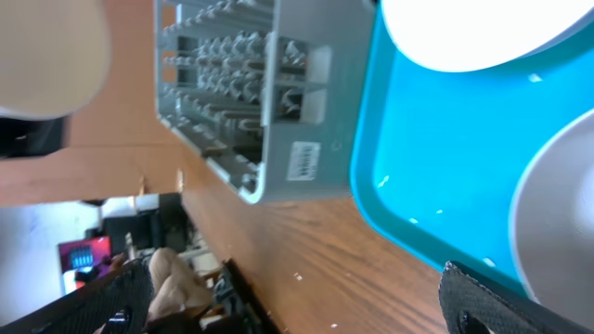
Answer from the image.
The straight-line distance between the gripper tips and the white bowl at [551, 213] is one hundred thirty-two millimetres.
